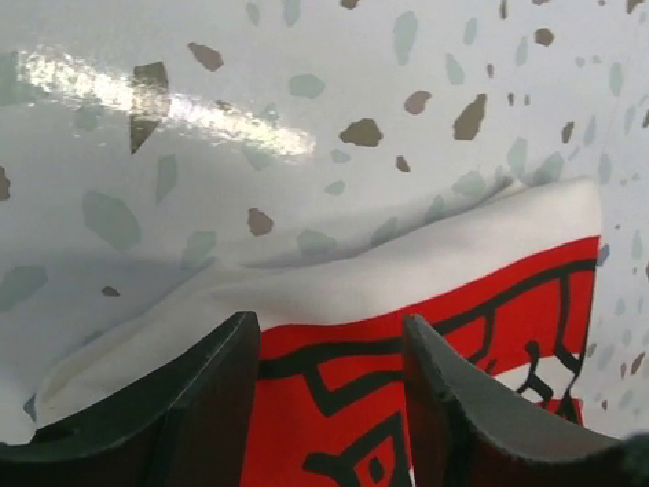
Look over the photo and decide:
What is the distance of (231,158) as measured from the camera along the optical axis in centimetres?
17.6

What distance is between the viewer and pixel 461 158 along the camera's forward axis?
0.232m

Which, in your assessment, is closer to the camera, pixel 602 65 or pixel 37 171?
pixel 37 171

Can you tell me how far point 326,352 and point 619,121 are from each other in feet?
0.741

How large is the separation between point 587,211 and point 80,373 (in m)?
0.224

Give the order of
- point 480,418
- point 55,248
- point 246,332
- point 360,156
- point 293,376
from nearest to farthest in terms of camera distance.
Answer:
point 480,418
point 246,332
point 55,248
point 293,376
point 360,156

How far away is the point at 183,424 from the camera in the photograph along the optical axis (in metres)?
0.082

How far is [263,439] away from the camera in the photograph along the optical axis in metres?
0.180

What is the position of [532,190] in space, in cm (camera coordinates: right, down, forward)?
(9.6, -2.4, 24.0)

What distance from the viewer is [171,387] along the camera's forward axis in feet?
0.309

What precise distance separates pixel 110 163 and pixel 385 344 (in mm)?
109

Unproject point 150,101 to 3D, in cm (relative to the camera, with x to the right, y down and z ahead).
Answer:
(-5.1, -4.2, 15.9)

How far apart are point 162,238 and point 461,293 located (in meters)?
0.112

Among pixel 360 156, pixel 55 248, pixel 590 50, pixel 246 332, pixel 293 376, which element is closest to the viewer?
pixel 246 332

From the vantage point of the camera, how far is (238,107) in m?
0.174

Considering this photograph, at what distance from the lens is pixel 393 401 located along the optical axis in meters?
0.202

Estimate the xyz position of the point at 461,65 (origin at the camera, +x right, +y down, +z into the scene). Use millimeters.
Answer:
(57, -75, 220)

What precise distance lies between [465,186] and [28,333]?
175 mm

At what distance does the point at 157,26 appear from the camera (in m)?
0.155

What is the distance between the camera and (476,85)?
227 millimetres

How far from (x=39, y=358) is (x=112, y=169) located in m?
0.058

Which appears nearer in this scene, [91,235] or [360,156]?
[91,235]
